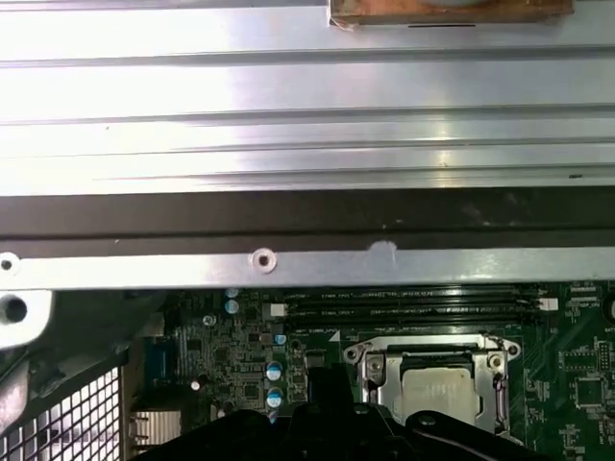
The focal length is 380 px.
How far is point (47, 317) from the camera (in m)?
0.078
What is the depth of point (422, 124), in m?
0.252
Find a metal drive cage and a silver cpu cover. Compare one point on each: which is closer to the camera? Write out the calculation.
Metal drive cage: pixel (80, 427), depth ≈ 15.1 cm
Silver cpu cover: pixel (454, 375), depth ≈ 21.1 cm
Depths: 15.1 < 21.1
Closer: metal drive cage
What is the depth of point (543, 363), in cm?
22.0
